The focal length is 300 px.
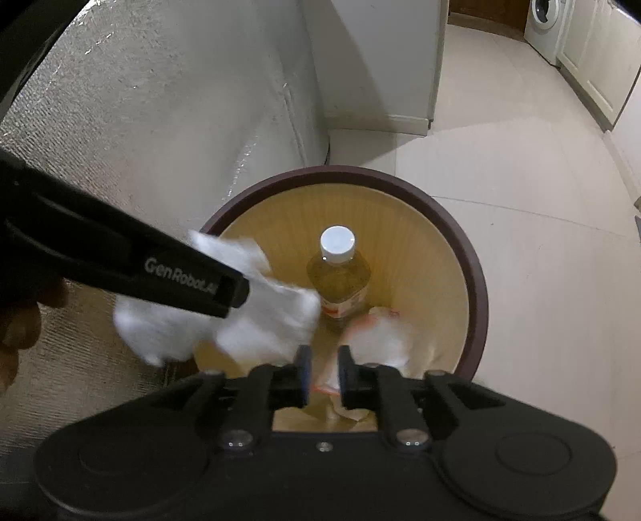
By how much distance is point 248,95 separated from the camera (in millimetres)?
434

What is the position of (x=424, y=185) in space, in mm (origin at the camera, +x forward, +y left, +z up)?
(878, -306, 293)

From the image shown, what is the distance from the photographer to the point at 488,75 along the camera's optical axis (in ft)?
3.82

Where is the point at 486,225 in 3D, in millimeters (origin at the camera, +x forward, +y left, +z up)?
(798, -478, 159)

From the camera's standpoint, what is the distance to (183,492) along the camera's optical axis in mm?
36

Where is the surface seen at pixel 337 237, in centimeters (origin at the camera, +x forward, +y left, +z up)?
(27.6, -0.9, 3.8)

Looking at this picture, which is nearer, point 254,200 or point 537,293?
point 254,200

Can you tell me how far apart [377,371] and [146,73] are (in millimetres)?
352

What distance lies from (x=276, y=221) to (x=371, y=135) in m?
0.86

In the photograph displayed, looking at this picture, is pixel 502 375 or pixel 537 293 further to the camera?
pixel 537 293

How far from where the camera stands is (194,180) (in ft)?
1.17

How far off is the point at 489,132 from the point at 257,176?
38.51 inches

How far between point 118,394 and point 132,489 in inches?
12.35

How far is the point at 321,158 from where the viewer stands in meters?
0.87

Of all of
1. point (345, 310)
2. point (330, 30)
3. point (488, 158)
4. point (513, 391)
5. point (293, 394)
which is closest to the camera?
point (293, 394)

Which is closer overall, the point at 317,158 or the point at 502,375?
the point at 502,375

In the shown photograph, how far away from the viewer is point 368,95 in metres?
0.87

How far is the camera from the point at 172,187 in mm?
318

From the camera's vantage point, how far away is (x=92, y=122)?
0.584 feet

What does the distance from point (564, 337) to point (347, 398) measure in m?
0.87

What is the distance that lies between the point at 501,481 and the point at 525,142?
1.32 metres

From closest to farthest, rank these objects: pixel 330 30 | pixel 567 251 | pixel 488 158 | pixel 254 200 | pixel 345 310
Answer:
pixel 254 200 < pixel 345 310 < pixel 330 30 < pixel 567 251 < pixel 488 158

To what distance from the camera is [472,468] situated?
0.138ft
